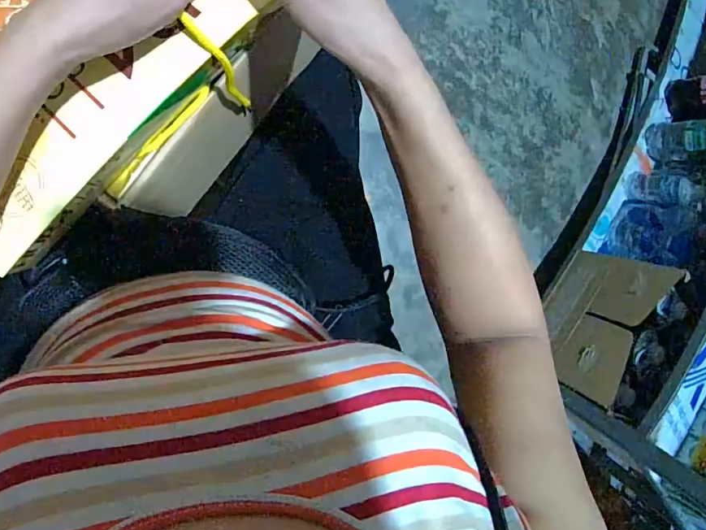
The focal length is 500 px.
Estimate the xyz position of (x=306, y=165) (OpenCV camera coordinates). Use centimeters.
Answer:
(-4.3, -9.6, 48.2)

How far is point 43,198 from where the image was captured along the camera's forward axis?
0.27 meters

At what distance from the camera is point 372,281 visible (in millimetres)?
496

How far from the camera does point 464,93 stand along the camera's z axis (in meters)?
1.10

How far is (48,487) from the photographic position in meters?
0.14

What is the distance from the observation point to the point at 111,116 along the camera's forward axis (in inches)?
10.75

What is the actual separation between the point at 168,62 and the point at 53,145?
0.09 m

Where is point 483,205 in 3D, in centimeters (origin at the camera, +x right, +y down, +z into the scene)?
(8.5, -3.6, 31.4)

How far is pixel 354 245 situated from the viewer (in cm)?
49.0

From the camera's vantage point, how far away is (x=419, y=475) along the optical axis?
0.20m

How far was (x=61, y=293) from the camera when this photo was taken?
0.38m

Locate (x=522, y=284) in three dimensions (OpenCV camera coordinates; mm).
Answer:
(118, 13, 331)

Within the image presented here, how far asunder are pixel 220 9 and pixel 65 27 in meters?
0.11

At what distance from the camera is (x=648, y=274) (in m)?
0.84
